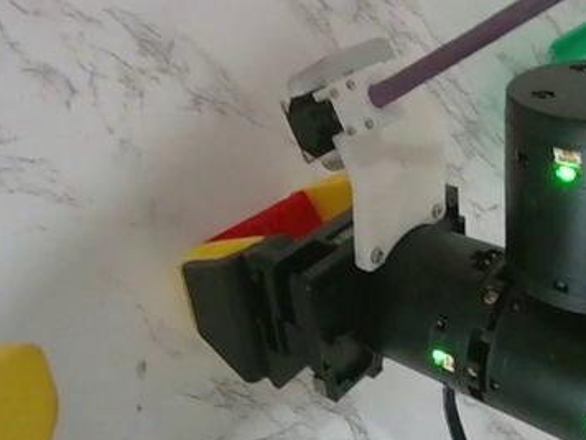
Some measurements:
Query: Which of the point at (84, 150) and the point at (244, 109) is at the greater distance from the camera?
[a] the point at (84, 150)
[b] the point at (244, 109)
Result: [b]
Query: Need depth of the point at (247, 74) from the camera.
[a] 1032 mm
[b] 617 mm
[c] 220 mm
[d] 369 mm
Result: [d]
Query: Kindly provide the distance between the point at (244, 109) and the point at (336, 5).
[a] 116 mm
[b] 70 mm
Result: [a]
Query: Any idea how far the point at (349, 419) is from the point at (247, 74)?
[a] 139 mm
[b] 196 mm
Result: [b]
Query: Distance from camera to the point at (270, 56): does it exceed 200 mm?
[a] No
[b] Yes
Result: [b]
Query: Tell me how far into the scene the point at (359, 343) sits, measured from the camera.
[a] 121 mm
[b] 535 mm
[c] 58 mm
[d] 255 mm
Result: [d]
